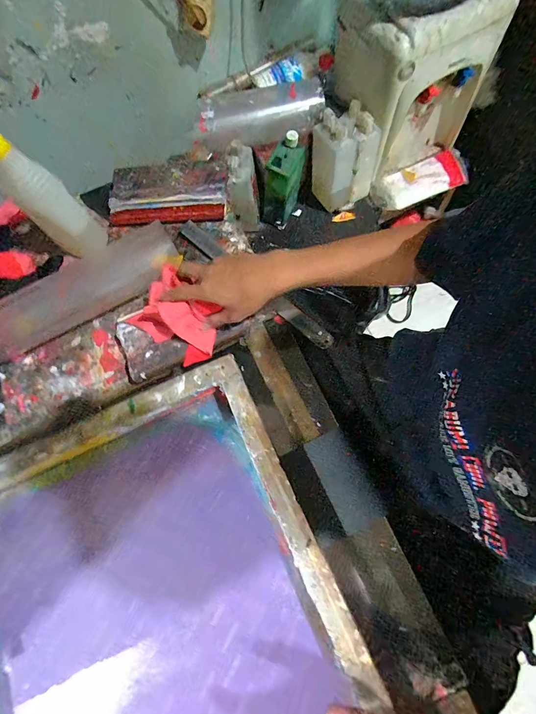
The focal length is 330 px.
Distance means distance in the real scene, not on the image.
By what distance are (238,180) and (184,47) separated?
29.1 centimetres

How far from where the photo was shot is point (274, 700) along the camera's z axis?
0.363 metres

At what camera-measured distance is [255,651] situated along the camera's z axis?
38.4cm

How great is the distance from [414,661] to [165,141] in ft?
3.641

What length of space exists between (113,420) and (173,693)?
32.0 cm

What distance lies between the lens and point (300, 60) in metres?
0.722

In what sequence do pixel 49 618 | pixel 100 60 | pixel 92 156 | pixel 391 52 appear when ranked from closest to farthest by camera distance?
pixel 49 618 → pixel 391 52 → pixel 100 60 → pixel 92 156

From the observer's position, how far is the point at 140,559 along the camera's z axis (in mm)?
423

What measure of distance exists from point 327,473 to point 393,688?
229 millimetres

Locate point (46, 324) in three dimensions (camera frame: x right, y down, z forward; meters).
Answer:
(-0.358, -0.053, 0.535)

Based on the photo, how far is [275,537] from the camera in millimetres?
420

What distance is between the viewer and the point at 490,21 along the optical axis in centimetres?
59.8

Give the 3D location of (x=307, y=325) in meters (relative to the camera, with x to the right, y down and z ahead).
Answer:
(0.060, -0.048, 0.505)

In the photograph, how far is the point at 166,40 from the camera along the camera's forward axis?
0.672 m

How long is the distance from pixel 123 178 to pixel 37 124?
1.104ft

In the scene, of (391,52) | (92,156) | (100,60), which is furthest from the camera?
(92,156)

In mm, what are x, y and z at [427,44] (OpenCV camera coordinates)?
(283, -555, 587)

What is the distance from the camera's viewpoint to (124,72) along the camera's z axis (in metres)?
0.705

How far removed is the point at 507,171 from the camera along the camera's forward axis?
35.79 inches

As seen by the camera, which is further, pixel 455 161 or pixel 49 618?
pixel 455 161

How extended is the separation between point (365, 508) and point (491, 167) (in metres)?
0.996

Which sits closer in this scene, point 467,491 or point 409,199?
point 467,491
